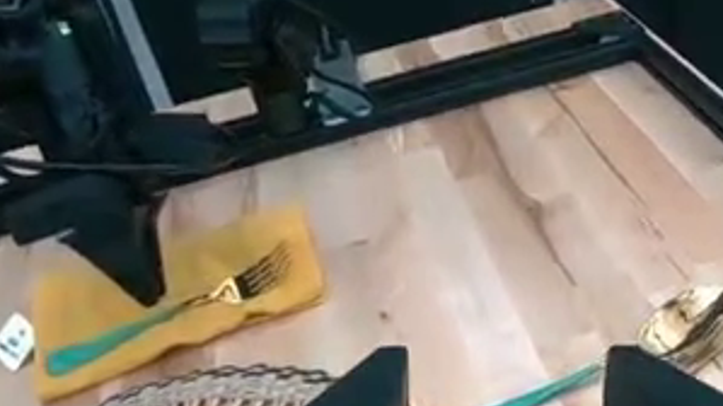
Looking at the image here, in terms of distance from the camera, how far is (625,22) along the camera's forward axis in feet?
2.75

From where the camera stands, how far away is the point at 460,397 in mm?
496

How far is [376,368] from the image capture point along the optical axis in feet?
0.31

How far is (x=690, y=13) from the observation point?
1708 millimetres

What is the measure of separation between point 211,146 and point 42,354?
0.22 m

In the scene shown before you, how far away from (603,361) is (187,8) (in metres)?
1.23

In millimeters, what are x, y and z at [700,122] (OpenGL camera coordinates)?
(305, 73, -685)

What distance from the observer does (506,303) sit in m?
0.56

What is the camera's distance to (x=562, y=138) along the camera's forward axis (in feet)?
2.35

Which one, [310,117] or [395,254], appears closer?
[395,254]

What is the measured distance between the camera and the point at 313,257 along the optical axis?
0.64 meters

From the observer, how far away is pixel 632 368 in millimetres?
93

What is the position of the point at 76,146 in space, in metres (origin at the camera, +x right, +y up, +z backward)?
(-0.185, 0.036, -0.533)

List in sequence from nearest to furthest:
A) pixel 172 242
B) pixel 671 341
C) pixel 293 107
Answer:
pixel 671 341, pixel 172 242, pixel 293 107

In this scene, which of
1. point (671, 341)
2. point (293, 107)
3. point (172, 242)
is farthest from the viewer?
point (293, 107)

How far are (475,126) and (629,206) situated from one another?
0.20m

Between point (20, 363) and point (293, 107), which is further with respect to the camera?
point (293, 107)

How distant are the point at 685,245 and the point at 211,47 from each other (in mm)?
442

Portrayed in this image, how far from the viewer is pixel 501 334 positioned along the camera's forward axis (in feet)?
1.75

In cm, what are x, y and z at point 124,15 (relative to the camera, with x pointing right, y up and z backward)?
(-43.5, 34.6, -151.8)

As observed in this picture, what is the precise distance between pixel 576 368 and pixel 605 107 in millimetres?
333

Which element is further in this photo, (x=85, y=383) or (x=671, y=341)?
(x=85, y=383)

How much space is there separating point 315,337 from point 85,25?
0.872 ft
